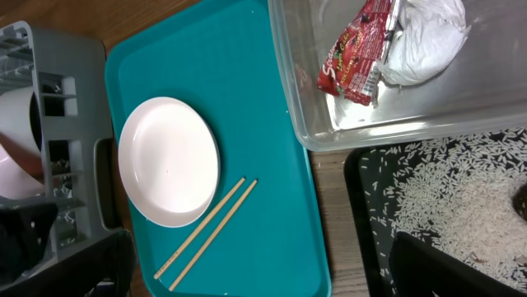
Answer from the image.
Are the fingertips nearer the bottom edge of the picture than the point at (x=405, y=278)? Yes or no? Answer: No.
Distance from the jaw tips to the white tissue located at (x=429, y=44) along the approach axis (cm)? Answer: 16.8 cm or so.
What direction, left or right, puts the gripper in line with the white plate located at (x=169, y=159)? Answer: It's left for the white plate located at (x=169, y=159).
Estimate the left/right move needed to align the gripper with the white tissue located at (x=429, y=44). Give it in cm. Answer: Probably 14.1 cm right.
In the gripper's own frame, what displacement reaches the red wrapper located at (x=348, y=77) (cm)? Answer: Move the gripper 8.8 cm right, 2.3 cm up and 20.6 cm forward.
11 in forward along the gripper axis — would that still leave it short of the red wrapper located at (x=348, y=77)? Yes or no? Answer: no
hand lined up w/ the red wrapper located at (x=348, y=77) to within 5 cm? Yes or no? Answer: no
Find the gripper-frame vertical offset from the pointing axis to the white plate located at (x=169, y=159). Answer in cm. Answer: Move 11.4 cm down.
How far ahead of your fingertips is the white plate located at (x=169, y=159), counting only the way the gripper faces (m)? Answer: Approximately 0.287 m.
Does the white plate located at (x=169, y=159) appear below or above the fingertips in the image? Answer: The white plate located at (x=169, y=159) appears above the fingertips in the image.
